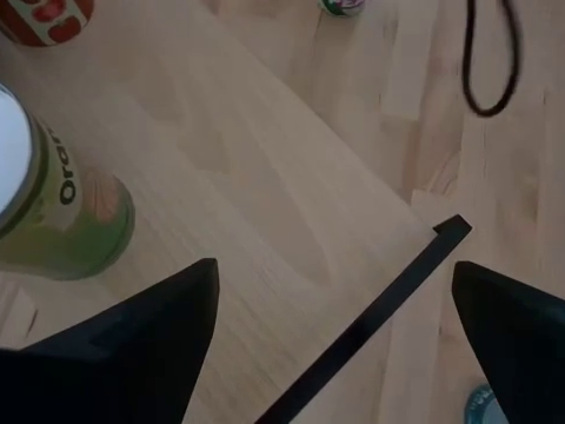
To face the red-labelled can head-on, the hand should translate 6.7 inches left and 3.4 inches up.
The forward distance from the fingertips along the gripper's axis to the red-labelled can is 6.0 inches.
